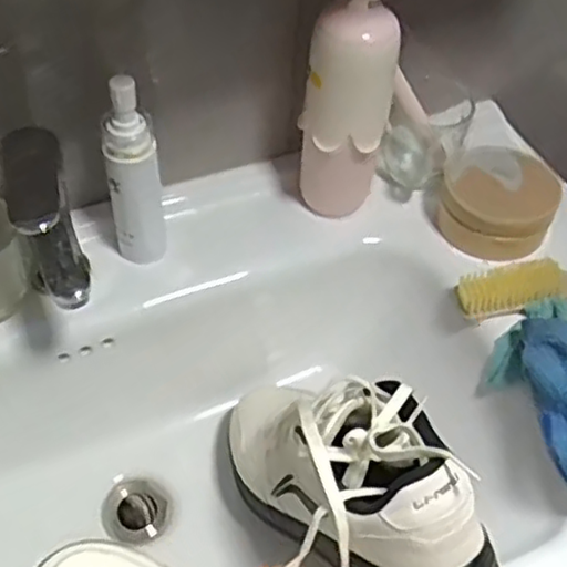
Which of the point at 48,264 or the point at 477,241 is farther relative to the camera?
the point at 477,241

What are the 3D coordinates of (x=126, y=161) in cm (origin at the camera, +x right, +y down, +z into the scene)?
(-12.4, -9.7, 60.6)

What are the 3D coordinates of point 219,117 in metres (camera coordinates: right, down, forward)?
(-0.083, -0.215, 0.995)

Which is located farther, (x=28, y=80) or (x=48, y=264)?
(x=28, y=80)

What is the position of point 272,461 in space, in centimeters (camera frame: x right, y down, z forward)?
(-0.8, 13.8, 58.9)

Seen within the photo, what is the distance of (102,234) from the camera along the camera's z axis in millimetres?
690

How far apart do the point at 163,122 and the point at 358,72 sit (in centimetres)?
45.2

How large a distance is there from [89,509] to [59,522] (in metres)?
0.026

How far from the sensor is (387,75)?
637 mm

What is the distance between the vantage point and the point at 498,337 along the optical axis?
0.657 metres

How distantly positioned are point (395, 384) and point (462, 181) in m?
0.248

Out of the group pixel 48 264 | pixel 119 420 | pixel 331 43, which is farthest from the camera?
pixel 119 420

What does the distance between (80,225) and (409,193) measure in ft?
1.044

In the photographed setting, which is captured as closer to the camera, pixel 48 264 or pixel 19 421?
pixel 48 264

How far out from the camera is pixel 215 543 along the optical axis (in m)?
0.649

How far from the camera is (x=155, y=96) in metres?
1.009

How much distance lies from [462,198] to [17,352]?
1.359 ft

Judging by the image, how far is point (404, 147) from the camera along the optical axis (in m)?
0.783

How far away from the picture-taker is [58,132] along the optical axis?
69.1 cm

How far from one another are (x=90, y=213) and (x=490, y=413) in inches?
15.71

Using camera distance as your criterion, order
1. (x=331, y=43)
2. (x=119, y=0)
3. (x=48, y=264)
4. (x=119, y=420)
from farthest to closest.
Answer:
1. (x=119, y=0)
2. (x=119, y=420)
3. (x=331, y=43)
4. (x=48, y=264)

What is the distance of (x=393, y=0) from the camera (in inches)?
41.95

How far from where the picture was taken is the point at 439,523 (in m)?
0.463
